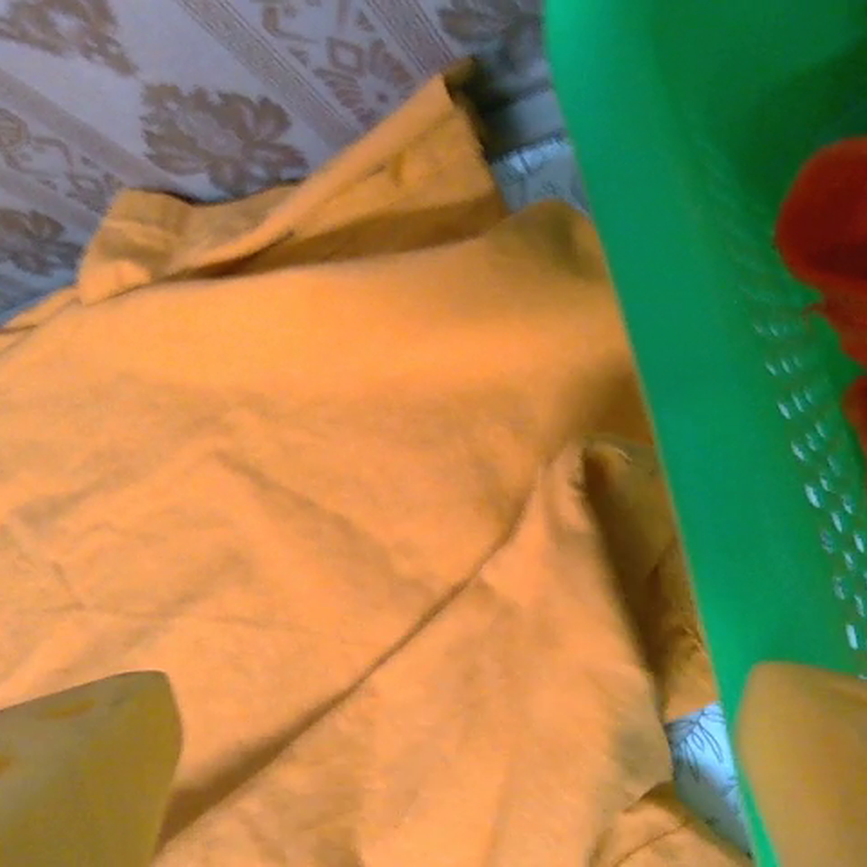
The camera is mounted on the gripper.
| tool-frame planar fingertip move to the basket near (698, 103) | Right 51 mm / up 72 mm |
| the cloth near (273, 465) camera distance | 272 mm |
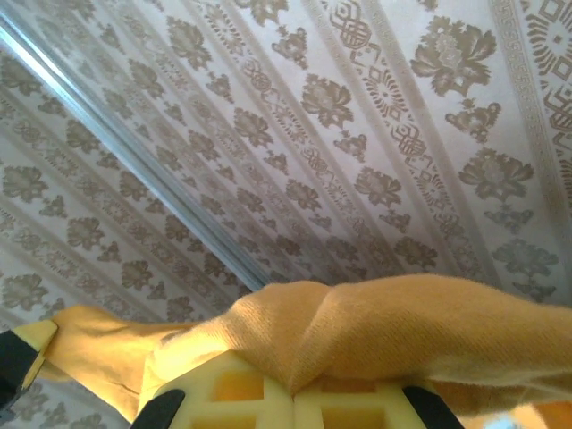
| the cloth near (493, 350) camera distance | 65 mm |
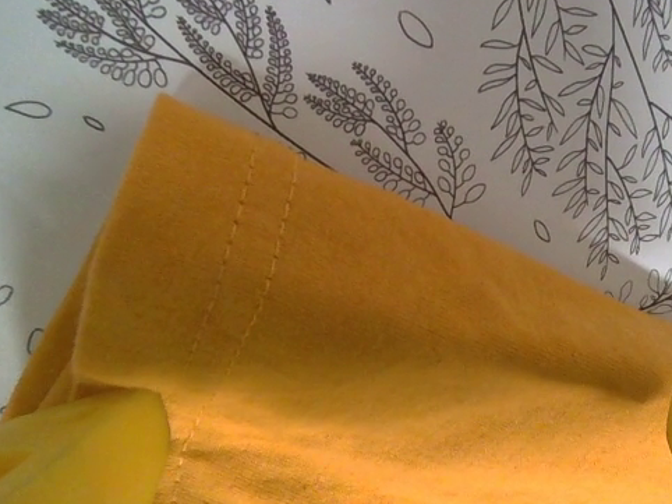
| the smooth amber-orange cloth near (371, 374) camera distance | 87 mm |
